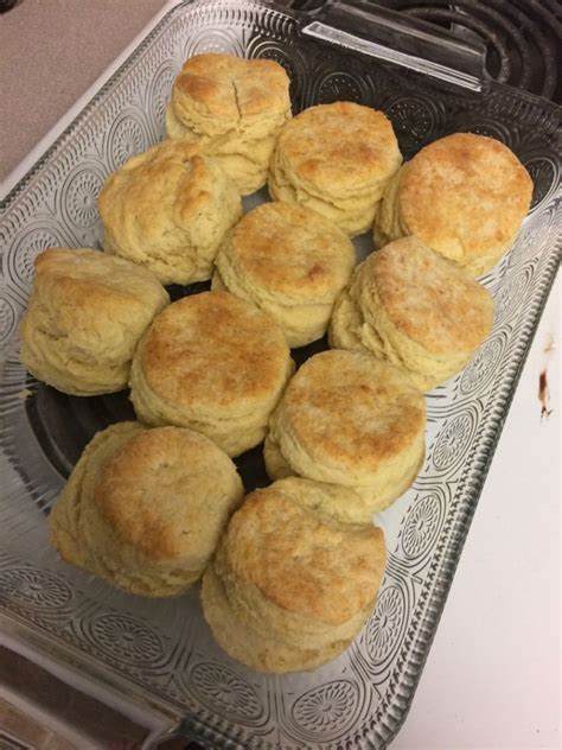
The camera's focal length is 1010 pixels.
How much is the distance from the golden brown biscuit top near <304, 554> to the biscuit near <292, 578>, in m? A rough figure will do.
Roughly 0.01 meters in a straight line.
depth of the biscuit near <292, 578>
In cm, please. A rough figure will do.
Looks like 36 centimeters.
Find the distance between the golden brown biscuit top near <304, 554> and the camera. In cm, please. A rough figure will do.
36 centimeters.
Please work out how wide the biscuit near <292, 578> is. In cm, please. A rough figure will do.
Probably around 6 centimeters.
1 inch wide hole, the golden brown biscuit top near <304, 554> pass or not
no
